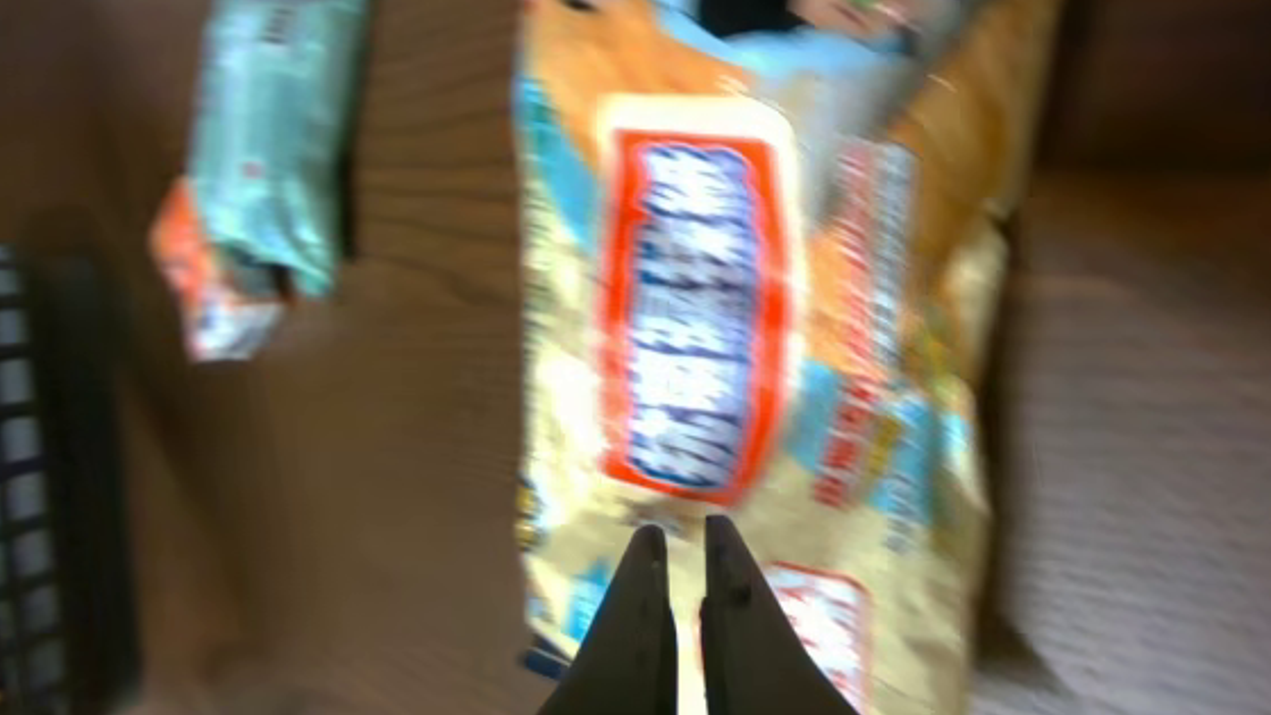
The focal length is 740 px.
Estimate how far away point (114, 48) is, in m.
0.439
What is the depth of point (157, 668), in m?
0.489
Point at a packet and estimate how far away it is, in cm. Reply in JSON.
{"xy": [784, 57], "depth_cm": 13.4}
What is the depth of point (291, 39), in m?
0.267
